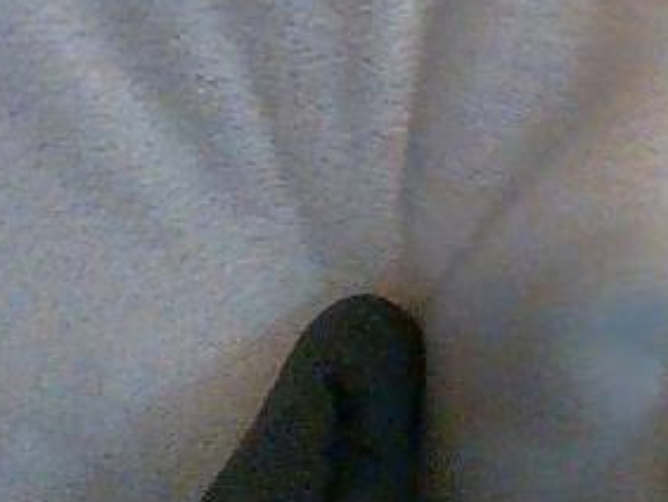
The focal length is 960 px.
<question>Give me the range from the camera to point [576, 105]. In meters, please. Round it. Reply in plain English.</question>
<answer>The depth is 0.08 meters.</answer>
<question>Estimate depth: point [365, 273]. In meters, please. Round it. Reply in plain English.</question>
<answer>0.10 meters or so.</answer>
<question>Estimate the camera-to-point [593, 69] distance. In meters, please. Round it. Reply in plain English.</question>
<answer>Looks like 0.08 meters.</answer>
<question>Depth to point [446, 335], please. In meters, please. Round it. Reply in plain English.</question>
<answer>It's 0.09 meters away.</answer>
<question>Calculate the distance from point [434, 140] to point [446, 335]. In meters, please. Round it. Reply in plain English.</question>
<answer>approx 0.02 meters</answer>
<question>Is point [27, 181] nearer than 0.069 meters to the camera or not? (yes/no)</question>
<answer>no</answer>
